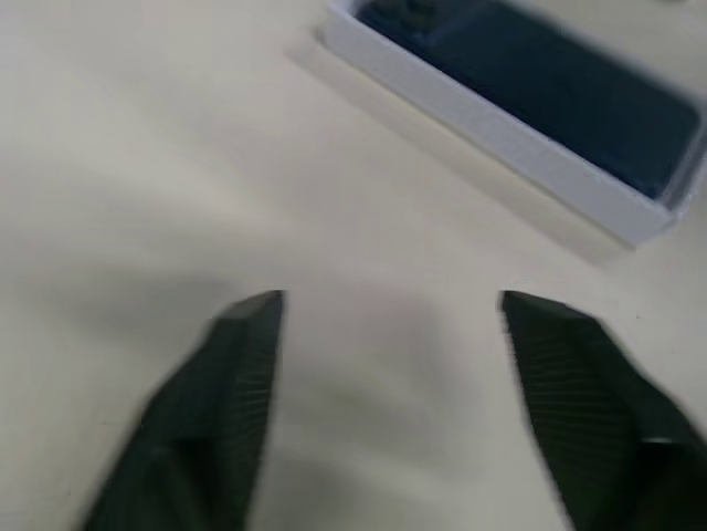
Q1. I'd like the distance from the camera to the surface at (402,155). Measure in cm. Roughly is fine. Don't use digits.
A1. nineteen centimetres

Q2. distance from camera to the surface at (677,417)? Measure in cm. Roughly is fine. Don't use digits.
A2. six centimetres

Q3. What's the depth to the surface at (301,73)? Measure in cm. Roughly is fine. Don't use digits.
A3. twenty centimetres

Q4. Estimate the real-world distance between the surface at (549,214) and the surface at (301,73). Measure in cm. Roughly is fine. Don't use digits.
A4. thirteen centimetres

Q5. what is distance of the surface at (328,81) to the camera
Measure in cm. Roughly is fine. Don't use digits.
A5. twenty centimetres

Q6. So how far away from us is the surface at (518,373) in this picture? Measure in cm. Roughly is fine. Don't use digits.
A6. nine centimetres

